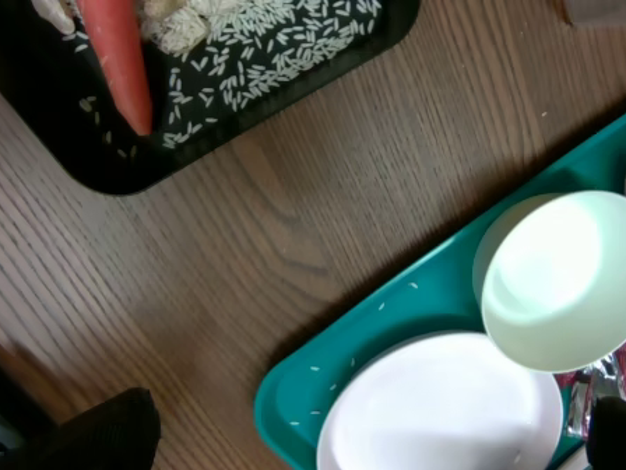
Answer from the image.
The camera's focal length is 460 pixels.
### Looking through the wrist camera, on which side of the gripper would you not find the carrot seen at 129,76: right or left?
right

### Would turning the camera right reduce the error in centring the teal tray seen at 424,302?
yes

